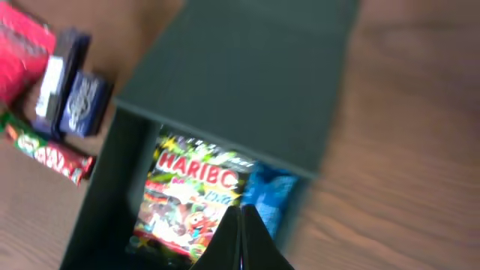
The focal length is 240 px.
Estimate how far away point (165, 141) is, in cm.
29.8
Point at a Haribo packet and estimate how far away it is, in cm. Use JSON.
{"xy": [187, 199], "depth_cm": 28.3}
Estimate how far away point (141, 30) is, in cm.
31.3
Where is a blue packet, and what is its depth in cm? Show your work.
Pixel: (271, 190)
Edges: (244, 189), (286, 207)
Size in pixels = √((286 - 244)² + (207 - 189)²) = 46 px
True size ≈ 4.8 cm
Distance from the camera = focal length · true size / size in pixels = 240 · 4.8 / 46 = 25.0 cm
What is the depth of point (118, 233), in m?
0.307
